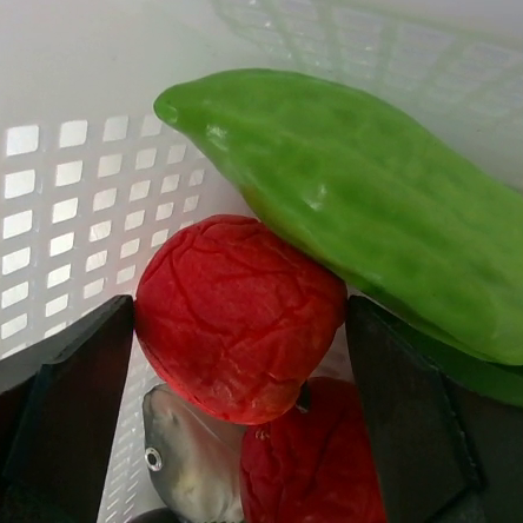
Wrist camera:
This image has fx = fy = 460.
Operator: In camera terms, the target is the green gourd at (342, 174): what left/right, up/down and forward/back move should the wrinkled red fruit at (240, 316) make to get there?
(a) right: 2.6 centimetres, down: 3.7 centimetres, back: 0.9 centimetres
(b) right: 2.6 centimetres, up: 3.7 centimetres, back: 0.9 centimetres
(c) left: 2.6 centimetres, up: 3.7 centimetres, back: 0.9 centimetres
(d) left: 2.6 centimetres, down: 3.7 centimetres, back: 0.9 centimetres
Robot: b
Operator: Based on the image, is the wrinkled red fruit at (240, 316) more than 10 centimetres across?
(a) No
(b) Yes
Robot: a
